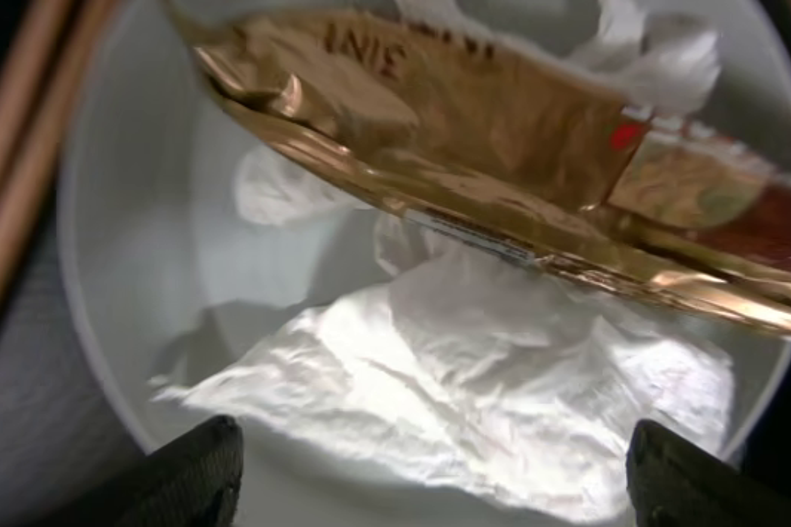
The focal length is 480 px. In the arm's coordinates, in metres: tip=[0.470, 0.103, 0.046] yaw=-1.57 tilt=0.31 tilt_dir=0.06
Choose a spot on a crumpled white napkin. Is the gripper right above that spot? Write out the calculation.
Crumpled white napkin: pixel (480, 370)
Spot straight below the gripper: (434, 385)
Error right in the image ~ 0.012 m
Error up in the image ~ 0.006 m
Image right, in the arm's axes = (cos(yaw), sin(yaw)) = (cos(-1.57), sin(-1.57)) = (0.001, -1.000)
Image up, in the arm's axes = (-sin(yaw), cos(yaw)) = (1.000, 0.001)
Move = error right * image right + error up * image up = 0.012 * (0.001, -1.000) + 0.006 * (1.000, 0.001) = (0.006, -0.012) m
New position = tip + move = (0.470, 0.103) + (0.006, -0.012) = (0.476, 0.091) m
Distance to move = sqrt(0.006**2 + (-0.012)**2) = 0.013 m
Lined up (within 0.02 m)? 0.013 < 0.02, so yes
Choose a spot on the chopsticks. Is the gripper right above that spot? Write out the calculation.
Chopsticks: pixel (5, 164)
Spot straight below the gripper: (434, 385)
Error right in the image ~ -0.126 m
Error up in the image ~ 0.059 m
Image right, in the arm's axes = (cos(yaw), sin(yaw)) = (cos(-1.57), sin(-1.57)) = (0.001, -1.000)
Image up, in the arm's axes = (-sin(yaw), cos(yaw)) = (1.000, 0.001)
Move = error right * image right + error up * image up = -0.126 * (0.001, -1.000) + 0.059 * (1.000, 0.001) = (0.059, 0.126) m
New position = tip + move = (0.470, 0.103) + (0.059, 0.126) = (0.529, 0.229) m
Distance to move = sqrt(0.059**2 + 0.126**2) = 0.139 m
Lined up (within 0.02 m)? 0.139 >= 0.02, so no
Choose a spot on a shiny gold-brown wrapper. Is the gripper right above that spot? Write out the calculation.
Shiny gold-brown wrapper: pixel (451, 134)
Spot straight below the gripper: (434, 385)
Error right in the image ~ 0.004 m
Error up in the image ~ 0.062 m
Image right, in the arm's axes = (cos(yaw), sin(yaw)) = (cos(-1.57), sin(-1.57)) = (0.001, -1.000)
Image up, in the arm's axes = (-sin(yaw), cos(yaw)) = (1.000, 0.001)
Move = error right * image right + error up * image up = 0.004 * (0.001, -1.000) + 0.062 * (1.000, 0.001) = (0.062, -0.004) m
New position = tip + move = (0.470, 0.103) + (0.062, -0.004) = (0.532, 0.099) m
Distance to move = sqrt(0.062**2 + (-0.004)**2) = 0.062 m
Lined up (within 0.02 m)? 0.062 >= 0.02, so no
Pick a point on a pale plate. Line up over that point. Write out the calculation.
Pale plate: pixel (125, 297)
Spot straight below the gripper: (434, 385)
Error right in the image ~ -0.086 m
Error up in the image ~ 0.021 m
Image right, in the arm's axes = (cos(yaw), sin(yaw)) = (cos(-1.57), sin(-1.57)) = (0.001, -1.000)
Image up, in the arm's axes = (-sin(yaw), cos(yaw)) = (1.000, 0.001)
Move = error right * image right + error up * image up = -0.086 * (0.001, -1.000) + 0.021 * (1.000, 0.001) = (0.021, 0.086) m
New position = tip + move = (0.470, 0.103) + (0.021, 0.086) = (0.491, 0.189) m
Distance to move = sqrt(0.021**2 + 0.086**2) = 0.089 m
Lined up before moving (within 0.02 m)? 0.089 >= 0.02, so no
